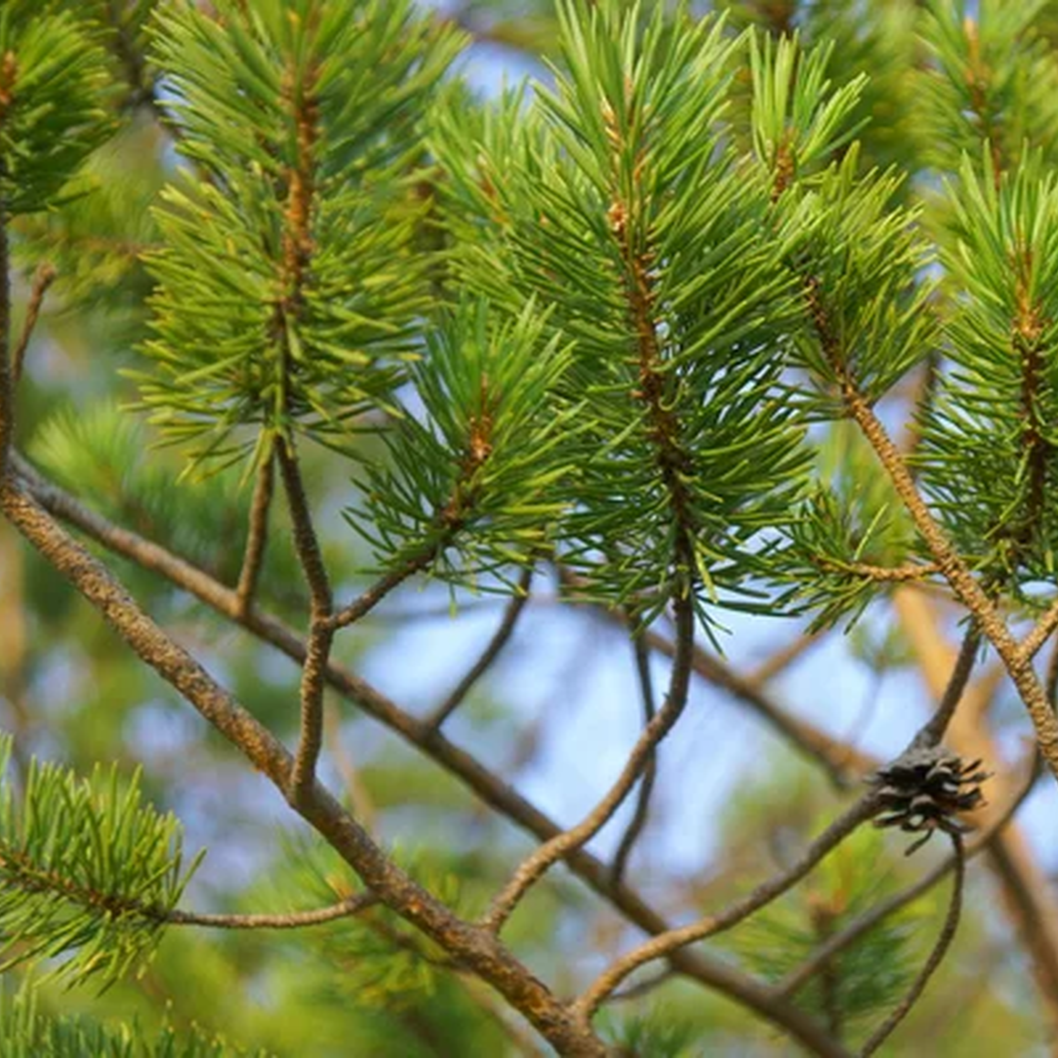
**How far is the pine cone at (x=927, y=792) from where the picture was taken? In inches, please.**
38.5 inches

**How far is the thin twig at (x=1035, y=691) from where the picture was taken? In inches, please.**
35.0 inches

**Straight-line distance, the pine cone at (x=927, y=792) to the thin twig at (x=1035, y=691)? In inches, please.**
4.0 inches

